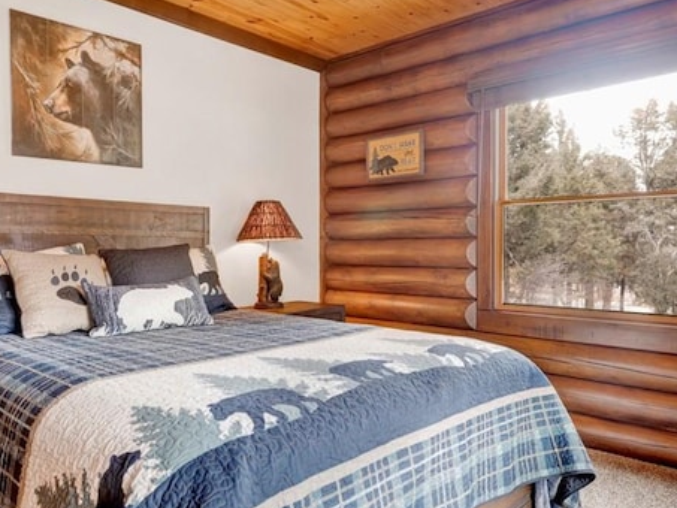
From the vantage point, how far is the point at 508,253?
3.55 meters

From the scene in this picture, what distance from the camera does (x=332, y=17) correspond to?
3626 millimetres

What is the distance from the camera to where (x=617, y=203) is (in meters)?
3.16

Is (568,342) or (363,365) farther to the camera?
(568,342)

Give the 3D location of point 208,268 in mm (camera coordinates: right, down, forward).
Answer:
(-762, 83, 3126)

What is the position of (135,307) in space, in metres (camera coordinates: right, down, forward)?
(-0.90, 0.24, 2.34)

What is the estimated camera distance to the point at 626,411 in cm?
307

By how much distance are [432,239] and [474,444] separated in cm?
227

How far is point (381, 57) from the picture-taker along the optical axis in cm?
407

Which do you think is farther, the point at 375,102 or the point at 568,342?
the point at 375,102

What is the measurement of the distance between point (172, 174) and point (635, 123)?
2.71 meters

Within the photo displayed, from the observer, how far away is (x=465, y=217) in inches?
144

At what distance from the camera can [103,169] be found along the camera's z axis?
3078 mm

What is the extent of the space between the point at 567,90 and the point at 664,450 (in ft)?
6.61

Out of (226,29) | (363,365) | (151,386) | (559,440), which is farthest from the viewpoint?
(226,29)

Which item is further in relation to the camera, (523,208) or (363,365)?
(523,208)

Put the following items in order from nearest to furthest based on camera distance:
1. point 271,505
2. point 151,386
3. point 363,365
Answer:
point 271,505 < point 151,386 < point 363,365

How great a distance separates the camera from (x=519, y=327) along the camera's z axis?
3.43m

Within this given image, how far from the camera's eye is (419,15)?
11.9 ft

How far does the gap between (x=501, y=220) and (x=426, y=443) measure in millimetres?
2315

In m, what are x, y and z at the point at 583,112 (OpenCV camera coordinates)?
(1.41, -0.82, 3.29)

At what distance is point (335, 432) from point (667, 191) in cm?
253

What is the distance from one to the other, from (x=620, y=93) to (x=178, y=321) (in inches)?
106
